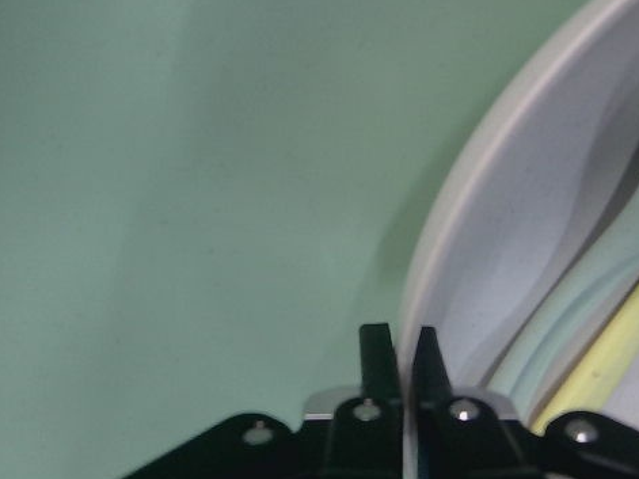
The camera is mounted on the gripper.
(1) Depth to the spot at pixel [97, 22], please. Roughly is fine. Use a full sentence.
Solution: In this image, the depth of the spot at pixel [97, 22] is roughly 0.13 m.
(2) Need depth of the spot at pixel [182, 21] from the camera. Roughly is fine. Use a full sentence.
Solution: The spot at pixel [182, 21] has a depth from the camera of 0.13 m.
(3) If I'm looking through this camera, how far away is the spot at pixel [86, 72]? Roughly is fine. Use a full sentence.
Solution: The z-distance from the camera to the spot at pixel [86, 72] is 0.13 m.
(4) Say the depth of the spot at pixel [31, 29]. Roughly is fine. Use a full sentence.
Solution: The range from the camera to the spot at pixel [31, 29] is 0.12 m.
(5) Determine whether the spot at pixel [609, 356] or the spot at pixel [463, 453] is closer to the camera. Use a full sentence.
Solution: Between the spot at pixel [609, 356] and the spot at pixel [463, 453], the one closer to the camera is the spot at pixel [463, 453].
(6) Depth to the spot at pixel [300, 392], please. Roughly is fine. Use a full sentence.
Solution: In this image, the depth of the spot at pixel [300, 392] is roughly 0.19 m.
